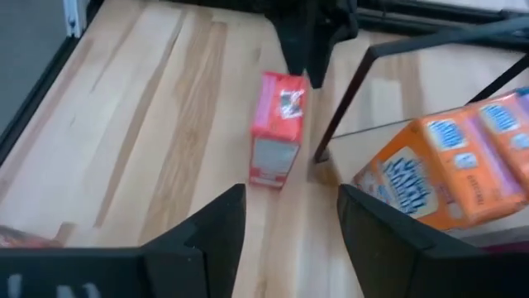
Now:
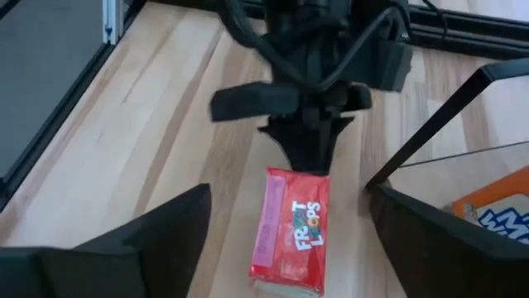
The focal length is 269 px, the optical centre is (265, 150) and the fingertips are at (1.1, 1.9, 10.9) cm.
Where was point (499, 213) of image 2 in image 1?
[396, 163]
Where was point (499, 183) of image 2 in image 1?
[396, 139]
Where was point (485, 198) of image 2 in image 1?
[388, 152]
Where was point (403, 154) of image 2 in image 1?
[333, 126]
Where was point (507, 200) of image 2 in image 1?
[400, 152]
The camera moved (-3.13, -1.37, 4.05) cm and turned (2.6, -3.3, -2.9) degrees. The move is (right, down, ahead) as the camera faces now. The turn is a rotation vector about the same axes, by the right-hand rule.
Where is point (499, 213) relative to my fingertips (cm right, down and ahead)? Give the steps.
Same point in image 1: (396, 163)
Lens distortion: small
Corrected for the turn = (396, 163) rotated by (-2.6, 3.3, 2.9) degrees = (415, 183)
Disparity in x = 415 - 499 = -84 px
Pixels from centre = 415 - 265 = 150 px
Depth = (focal length × move right - pixels from centre × move ahead) / disparity = (269 × (-3.13) - 150 × 4.05) / (-84) = (-841.97 - 607.5) / (-84) = -1449.47 / (-84) = 17.3 cm
Right of the camera ≈ 15.3 cm
Down from the camera ≈ 4.1 cm
From the fingertips = (right, down, depth) - fingertips = (15.3, 4.1, 17.3) - (1.1, 1.9, 10.9) = (14.2, 2.2, 6.4) cm
Between the fingers? no
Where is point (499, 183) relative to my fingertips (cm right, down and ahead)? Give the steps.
Same point in image 1: (396, 139)
Lens distortion: small
Corrected for the turn = (396, 139) rotated by (-2.6, 3.3, 2.9) degrees = (416, 158)
Disparity in x = 416 - 499 = -83 px
Pixels from centre = 416 - 265 = 151 px
Depth = (focal length × move right - pixels from centre × move ahead) / disparity = (269 × (-3.13) - 151 × 4.05) / (-83) = (-841.97 - 611.55) / (-83) = -1453.52 / (-83) = 17.5 cm
Right of the camera ≈ 15.5 cm
Down from the camera ≈ 2.2 cm
From the fingertips = (right, down, depth) - fingertips = (15.5, 2.2, 17.5) - (1.1, 1.9, 10.9) = (14.4, 0.3, 6.6) cm
Between the fingers? no
